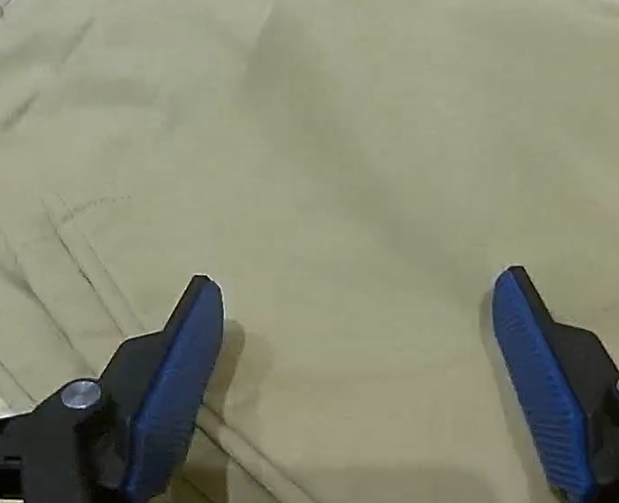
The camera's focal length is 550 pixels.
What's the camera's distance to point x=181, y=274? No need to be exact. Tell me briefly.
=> Around 14 cm.
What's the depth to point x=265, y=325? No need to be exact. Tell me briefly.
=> 13 cm, roughly.
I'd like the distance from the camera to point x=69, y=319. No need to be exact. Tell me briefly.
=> Depth: 14 cm.
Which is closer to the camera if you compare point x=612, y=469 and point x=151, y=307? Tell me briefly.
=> That's point x=612, y=469.
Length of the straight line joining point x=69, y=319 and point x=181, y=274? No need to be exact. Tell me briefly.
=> The distance is about 3 cm.
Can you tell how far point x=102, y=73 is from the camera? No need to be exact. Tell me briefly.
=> About 21 cm.
